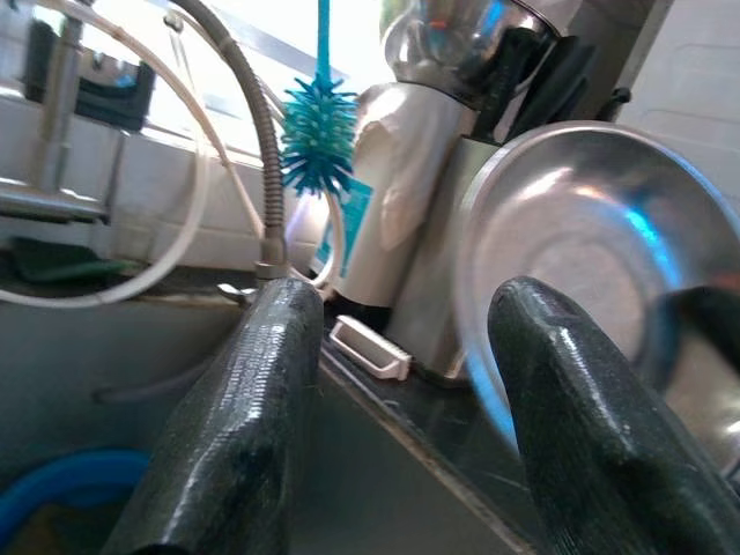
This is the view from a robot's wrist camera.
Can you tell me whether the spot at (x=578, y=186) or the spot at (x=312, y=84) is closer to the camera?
the spot at (x=578, y=186)
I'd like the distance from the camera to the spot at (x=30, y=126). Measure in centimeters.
about 35.0 cm
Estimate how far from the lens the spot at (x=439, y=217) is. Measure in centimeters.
about 46.1 cm
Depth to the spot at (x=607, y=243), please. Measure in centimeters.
about 26.8 cm
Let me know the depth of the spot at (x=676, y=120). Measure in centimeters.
about 58.8 cm
